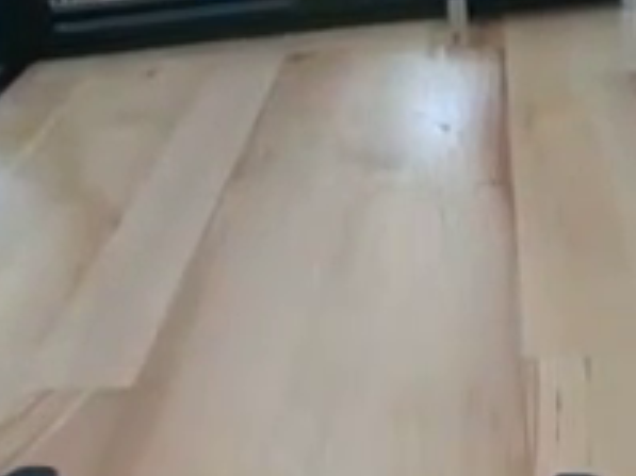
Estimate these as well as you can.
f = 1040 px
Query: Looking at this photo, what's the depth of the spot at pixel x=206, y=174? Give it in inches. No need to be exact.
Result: 21in
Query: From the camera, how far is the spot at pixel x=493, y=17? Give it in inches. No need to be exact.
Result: 27in
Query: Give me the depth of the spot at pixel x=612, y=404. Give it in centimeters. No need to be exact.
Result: 34cm
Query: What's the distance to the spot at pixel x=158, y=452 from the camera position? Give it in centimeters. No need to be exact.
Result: 34cm
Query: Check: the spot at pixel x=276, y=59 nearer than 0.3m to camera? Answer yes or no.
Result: no
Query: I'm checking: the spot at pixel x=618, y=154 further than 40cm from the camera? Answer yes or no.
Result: yes
